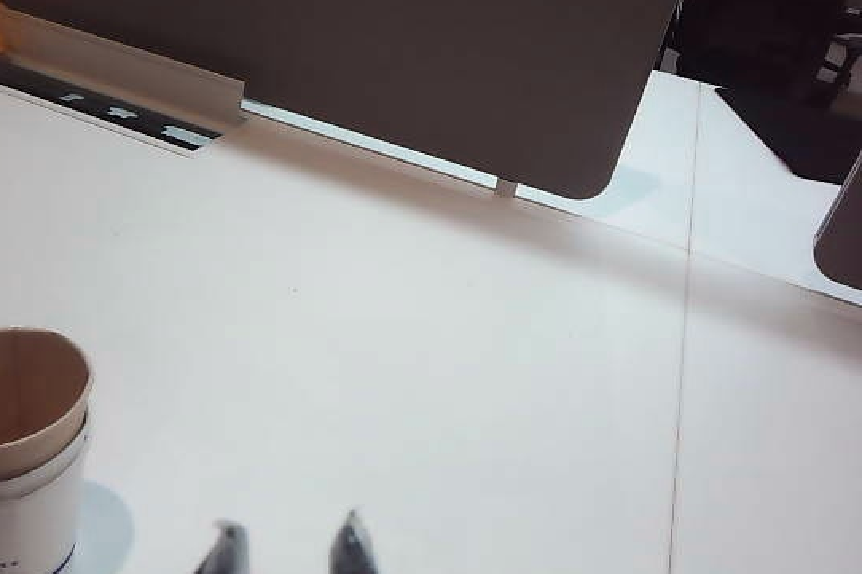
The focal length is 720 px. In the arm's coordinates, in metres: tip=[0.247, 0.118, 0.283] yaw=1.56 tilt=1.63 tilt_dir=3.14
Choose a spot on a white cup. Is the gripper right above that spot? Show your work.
White cup: pixel (7, 531)
Where the gripper would land: below the image
Offset right in the image ≈ -0.115 m
Offset up in the image ≈ 0.146 m
Image right, in the arm's axes = (cos(yaw), sin(yaw)) = (cos(1.56), sin(1.56)) = (0.011, 1.000)
Image up, in the arm's axes = (-sin(yaw), cos(yaw)) = (-1.000, 0.011)
Move = offset right × image right + offset up × image up = -0.115 × (0.011, 1.000) + 0.146 × (-1.000, 0.011) = (-0.147, -0.113) m
Target = tip + move = (0.247, 0.118) + (-0.147, -0.113) = (0.100, 0.005) m
Length of the move = √((-0.147)² + (-0.113)²) = 0.185 m
Lined up (within 0.02 m)? 0.185 ≥ 0.02, so no
